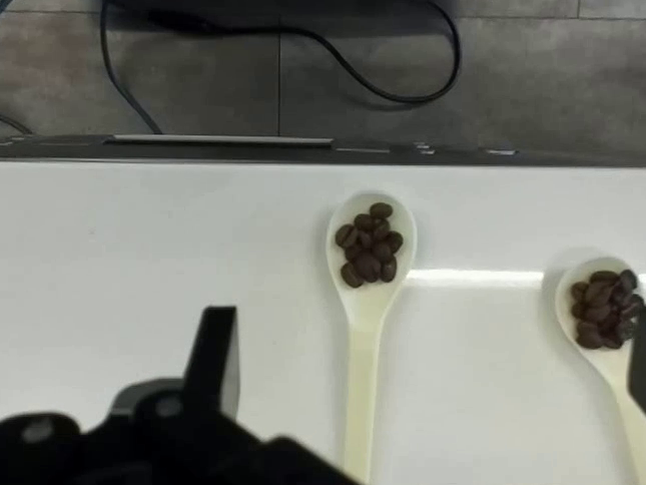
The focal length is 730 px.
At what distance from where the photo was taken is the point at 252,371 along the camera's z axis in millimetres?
311

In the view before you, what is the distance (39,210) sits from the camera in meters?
0.300

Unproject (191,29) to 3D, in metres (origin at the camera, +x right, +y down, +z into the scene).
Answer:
(-0.204, -0.330, 1.129)

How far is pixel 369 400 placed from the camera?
311 mm

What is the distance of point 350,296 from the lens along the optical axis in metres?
0.305

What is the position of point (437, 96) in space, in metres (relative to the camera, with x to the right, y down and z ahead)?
(0.177, -0.227, 1.147)

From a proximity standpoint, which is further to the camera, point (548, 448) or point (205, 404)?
point (548, 448)

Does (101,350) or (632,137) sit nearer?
(101,350)

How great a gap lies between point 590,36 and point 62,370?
1041 mm

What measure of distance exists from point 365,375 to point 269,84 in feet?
2.931

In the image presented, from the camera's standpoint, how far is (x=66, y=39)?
3.703 feet

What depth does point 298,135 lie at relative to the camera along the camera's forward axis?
1156 millimetres

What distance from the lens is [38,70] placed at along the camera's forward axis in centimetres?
113.5

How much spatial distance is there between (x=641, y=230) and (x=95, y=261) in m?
0.225

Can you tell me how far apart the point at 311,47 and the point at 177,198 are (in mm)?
884

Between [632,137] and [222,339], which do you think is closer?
[222,339]

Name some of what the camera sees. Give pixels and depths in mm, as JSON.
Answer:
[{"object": "bench", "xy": [56, 276], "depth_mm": 304}]

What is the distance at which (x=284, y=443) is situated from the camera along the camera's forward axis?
0.327 ft
